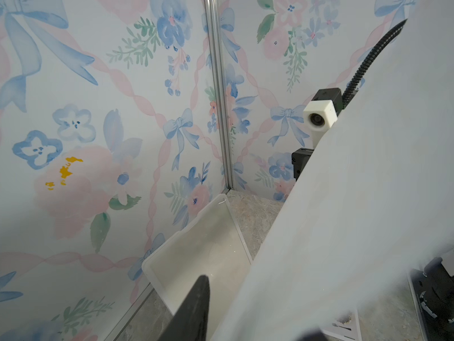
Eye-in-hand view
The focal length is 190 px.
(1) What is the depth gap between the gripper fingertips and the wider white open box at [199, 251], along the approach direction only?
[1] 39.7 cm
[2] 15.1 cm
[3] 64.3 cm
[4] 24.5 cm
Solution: [4] 24.5 cm
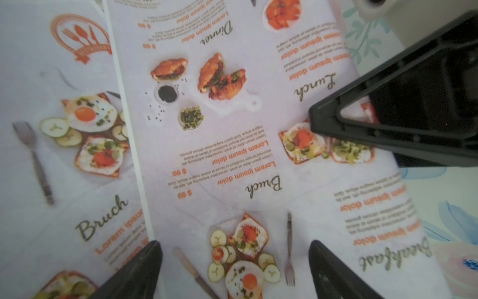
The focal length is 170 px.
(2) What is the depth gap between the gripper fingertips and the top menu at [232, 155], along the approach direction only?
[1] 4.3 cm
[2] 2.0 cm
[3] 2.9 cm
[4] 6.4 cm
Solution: [1] 4.3 cm
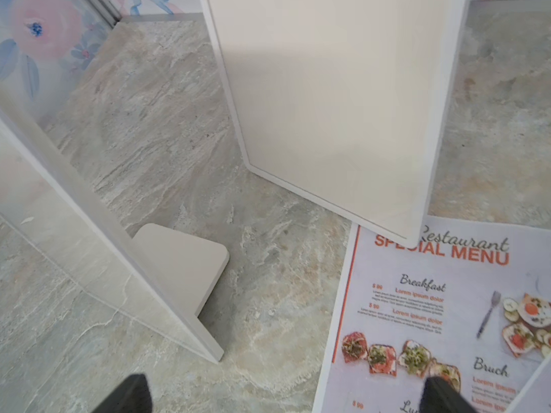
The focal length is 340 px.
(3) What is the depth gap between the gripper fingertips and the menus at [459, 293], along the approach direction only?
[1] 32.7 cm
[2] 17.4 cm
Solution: [2] 17.4 cm
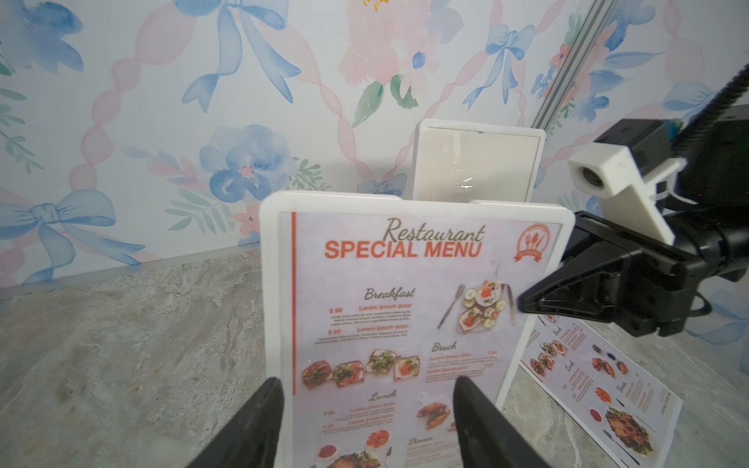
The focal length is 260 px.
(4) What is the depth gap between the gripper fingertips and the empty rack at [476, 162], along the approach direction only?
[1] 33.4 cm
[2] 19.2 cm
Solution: [1] 33.4 cm
